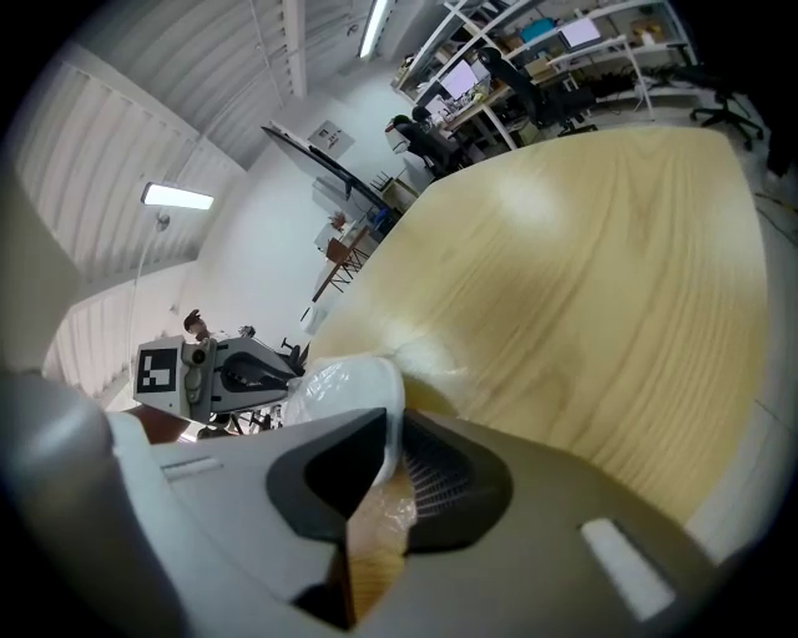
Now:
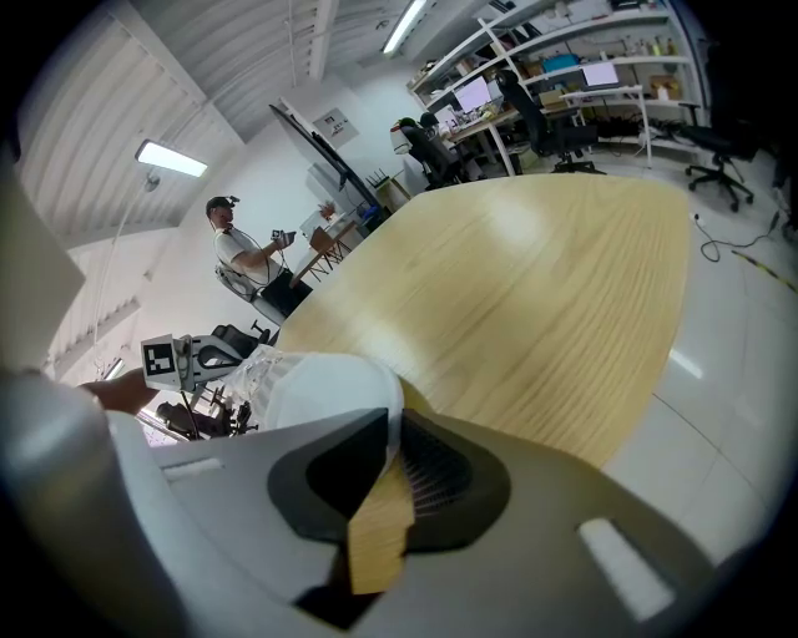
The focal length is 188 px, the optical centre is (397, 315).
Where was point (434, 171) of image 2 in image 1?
[437, 163]
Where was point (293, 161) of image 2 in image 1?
[296, 179]
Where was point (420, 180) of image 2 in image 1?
[424, 175]
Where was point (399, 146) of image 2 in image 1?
[397, 145]
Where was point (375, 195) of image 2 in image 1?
[383, 197]
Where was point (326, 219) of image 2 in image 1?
[338, 230]
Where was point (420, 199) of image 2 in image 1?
[434, 189]
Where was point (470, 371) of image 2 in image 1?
[558, 379]
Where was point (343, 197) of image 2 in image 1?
[351, 205]
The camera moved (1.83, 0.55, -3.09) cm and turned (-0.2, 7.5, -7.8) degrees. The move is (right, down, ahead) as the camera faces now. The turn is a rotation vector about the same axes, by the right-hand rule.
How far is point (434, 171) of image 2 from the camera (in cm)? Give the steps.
Same point in image 1: (437, 163)
Lens distortion: too large to triangulate
Depth by eye ≈ 186.3 cm
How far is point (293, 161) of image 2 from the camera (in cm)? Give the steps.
Same point in image 1: (296, 179)
Lens distortion: too large to triangulate
Depth by eye ≈ 221.4 cm
